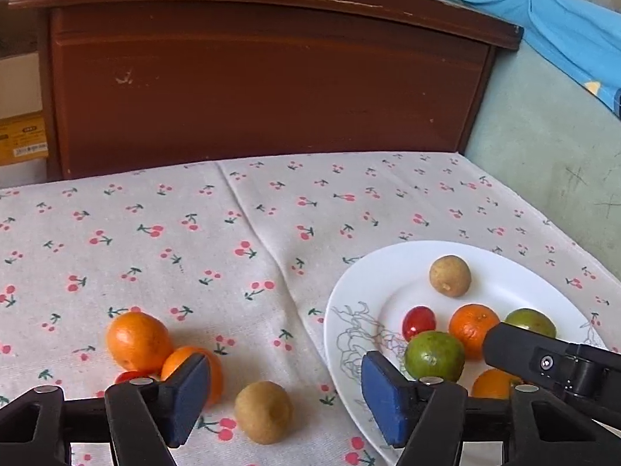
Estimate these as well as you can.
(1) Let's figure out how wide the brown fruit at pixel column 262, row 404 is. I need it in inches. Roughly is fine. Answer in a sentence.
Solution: The estimated width of the brown fruit at pixel column 262, row 404 is 1 in.
